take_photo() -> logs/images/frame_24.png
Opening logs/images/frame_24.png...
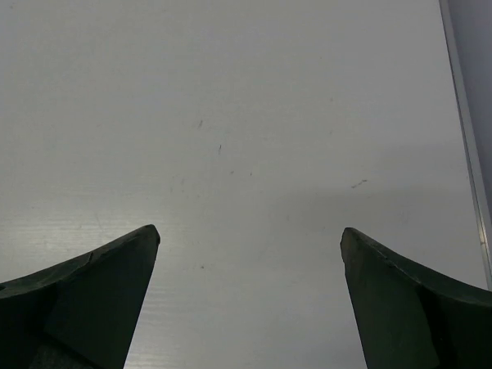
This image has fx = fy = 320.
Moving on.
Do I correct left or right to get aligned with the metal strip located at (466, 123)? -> Right
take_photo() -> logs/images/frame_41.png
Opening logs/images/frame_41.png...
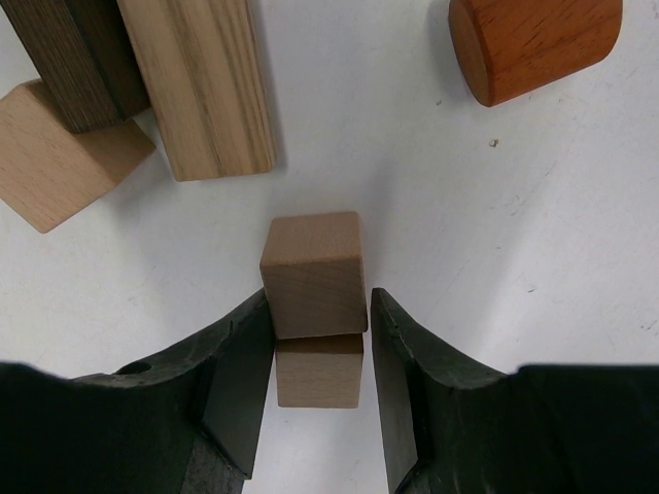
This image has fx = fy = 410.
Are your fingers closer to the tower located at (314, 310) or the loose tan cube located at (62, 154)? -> The tower
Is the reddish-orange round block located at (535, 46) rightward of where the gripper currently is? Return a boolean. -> True
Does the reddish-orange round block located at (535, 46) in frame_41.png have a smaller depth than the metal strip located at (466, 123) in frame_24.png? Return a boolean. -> True
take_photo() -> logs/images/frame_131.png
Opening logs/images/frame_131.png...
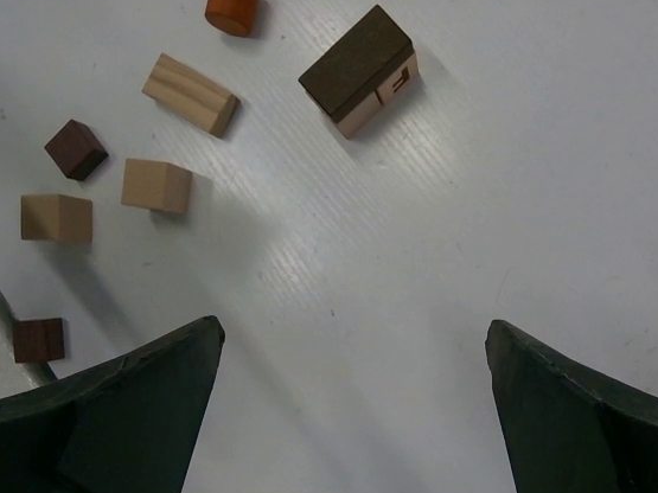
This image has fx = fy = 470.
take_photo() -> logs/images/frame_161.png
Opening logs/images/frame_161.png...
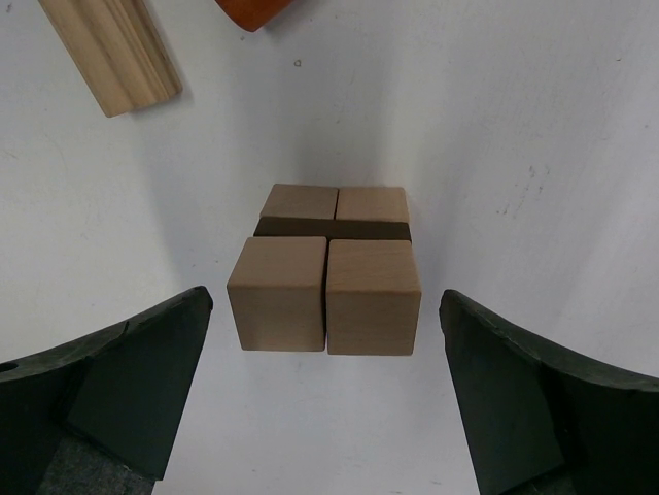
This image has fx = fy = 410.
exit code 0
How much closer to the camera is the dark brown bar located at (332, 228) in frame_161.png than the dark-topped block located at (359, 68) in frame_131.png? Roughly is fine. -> 10 centimetres
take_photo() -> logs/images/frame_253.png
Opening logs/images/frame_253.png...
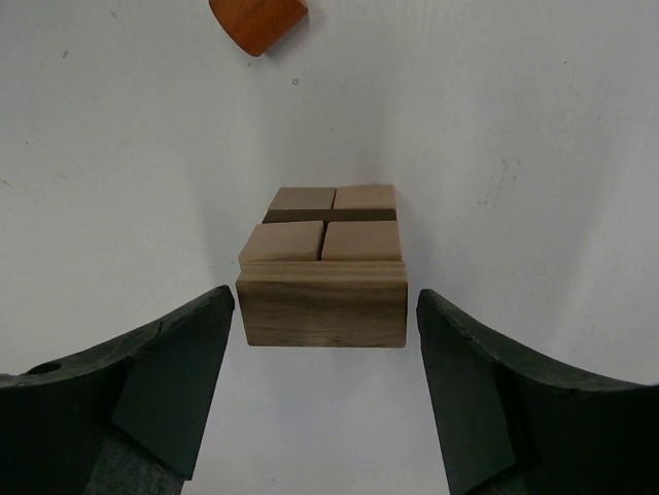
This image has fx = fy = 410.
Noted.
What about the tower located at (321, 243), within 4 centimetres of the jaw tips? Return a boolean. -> True
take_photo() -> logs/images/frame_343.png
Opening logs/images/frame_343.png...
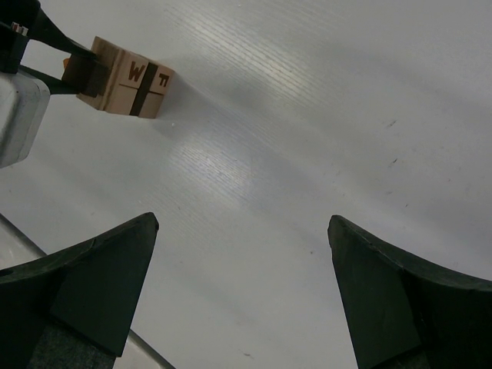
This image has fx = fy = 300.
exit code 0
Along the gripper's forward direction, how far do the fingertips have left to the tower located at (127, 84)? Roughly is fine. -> 18 centimetres
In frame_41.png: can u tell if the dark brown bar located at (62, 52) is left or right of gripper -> Left
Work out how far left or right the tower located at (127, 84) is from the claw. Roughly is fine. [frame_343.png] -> Left by 12 centimetres
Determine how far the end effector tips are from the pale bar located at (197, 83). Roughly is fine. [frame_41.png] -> 8 centimetres
